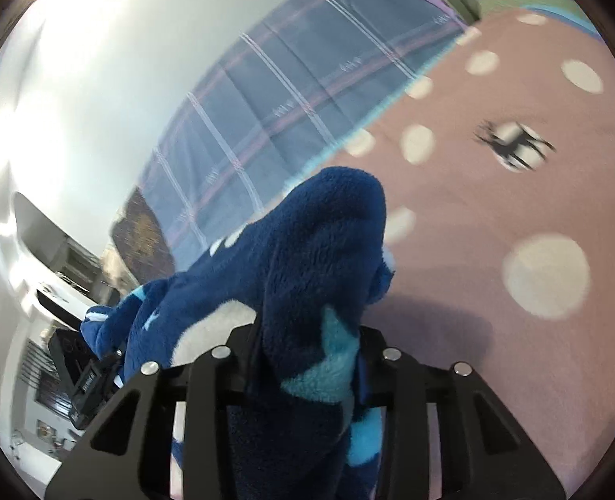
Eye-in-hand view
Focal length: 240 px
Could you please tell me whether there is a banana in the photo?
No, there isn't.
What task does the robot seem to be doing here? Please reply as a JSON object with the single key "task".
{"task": "picking up or handling a piece of soft fabric"}
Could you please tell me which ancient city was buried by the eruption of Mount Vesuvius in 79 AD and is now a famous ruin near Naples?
Pompeii
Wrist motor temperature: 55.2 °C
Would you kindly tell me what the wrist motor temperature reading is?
The wrist motor temperature is 55.2 °C.
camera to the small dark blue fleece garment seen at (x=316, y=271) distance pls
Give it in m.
Depth: 0.086 m.
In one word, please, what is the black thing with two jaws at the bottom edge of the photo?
Gripper
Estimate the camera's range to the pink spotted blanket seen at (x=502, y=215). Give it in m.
I'd estimate 0.168 m.
